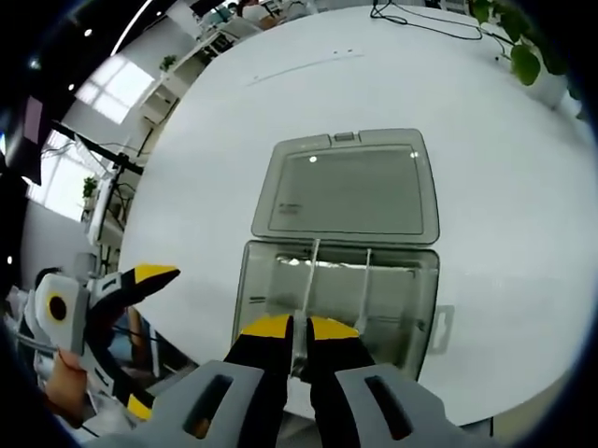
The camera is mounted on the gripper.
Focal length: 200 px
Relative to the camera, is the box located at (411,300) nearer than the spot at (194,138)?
yes
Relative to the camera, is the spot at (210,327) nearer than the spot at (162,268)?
no
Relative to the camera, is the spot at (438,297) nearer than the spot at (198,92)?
yes
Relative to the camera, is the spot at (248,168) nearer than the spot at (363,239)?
no
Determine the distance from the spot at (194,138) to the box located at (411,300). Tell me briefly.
Estimated: 518 mm.
